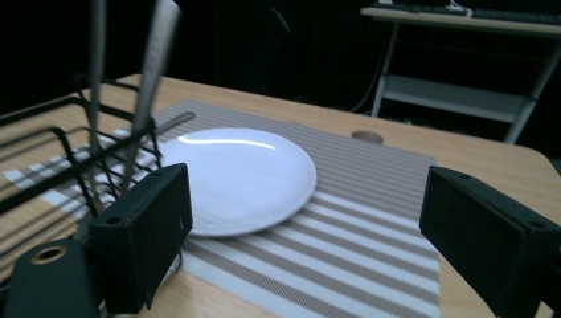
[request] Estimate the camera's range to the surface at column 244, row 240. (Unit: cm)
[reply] 26.2
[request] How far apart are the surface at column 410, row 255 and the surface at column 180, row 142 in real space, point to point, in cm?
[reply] 29.6
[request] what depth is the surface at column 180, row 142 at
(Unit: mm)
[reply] 378
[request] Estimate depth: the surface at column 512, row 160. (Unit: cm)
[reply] 40.4
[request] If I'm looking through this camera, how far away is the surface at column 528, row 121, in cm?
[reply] 165.4
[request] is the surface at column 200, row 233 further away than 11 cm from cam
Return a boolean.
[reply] true
